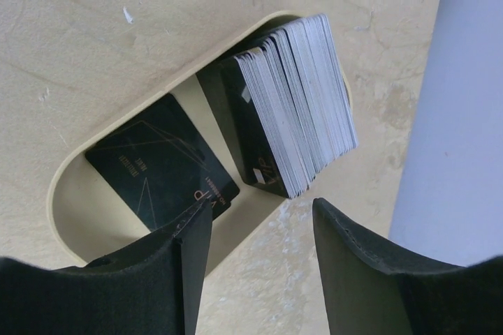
Are my fingertips within 4.8 in of the dark VIP card at pixel (155, 160)?
Answer: Yes
